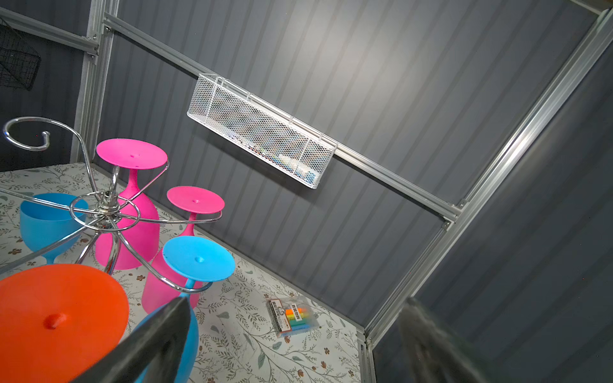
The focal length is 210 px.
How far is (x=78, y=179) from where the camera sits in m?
0.698

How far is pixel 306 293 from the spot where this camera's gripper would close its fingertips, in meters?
0.702

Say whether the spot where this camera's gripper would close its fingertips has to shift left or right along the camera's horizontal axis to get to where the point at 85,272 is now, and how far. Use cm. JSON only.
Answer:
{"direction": "left", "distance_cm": 15.7}

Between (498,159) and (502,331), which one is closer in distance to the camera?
(502,331)

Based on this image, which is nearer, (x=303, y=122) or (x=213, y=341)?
(x=213, y=341)

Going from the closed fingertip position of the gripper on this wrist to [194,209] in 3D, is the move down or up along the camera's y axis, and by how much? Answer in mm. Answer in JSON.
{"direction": "up", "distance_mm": 22}

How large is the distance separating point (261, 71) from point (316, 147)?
29.1 centimetres

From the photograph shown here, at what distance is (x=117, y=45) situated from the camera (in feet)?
2.306

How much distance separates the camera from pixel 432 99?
548mm

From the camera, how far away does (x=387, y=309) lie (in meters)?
0.698

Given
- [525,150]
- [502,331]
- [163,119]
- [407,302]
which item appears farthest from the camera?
[163,119]

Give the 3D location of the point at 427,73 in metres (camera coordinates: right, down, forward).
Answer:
(0.332, -0.266, 0.537)

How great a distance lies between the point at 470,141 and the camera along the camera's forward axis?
1.815ft

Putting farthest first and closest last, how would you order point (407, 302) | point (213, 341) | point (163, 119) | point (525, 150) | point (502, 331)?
point (163, 119)
point (525, 150)
point (213, 341)
point (502, 331)
point (407, 302)

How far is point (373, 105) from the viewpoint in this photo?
1.905ft

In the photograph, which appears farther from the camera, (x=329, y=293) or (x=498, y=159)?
(x=329, y=293)

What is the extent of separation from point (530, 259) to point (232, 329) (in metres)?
0.624

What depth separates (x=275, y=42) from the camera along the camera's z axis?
1.961ft

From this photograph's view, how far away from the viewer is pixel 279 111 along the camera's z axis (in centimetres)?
62.4

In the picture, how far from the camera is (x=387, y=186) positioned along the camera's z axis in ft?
2.045

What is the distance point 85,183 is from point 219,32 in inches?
24.49

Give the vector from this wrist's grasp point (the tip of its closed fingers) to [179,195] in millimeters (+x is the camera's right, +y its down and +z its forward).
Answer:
(-160, -39, 204)

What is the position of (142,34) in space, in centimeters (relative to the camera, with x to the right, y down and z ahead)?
(-46.8, -44.0, 66.0)

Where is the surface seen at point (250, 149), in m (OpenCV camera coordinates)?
(-0.116, -0.091, 0.553)

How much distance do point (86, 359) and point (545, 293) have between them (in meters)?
0.576

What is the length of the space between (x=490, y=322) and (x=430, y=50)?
56.4 cm

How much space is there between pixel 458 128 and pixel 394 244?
344 millimetres
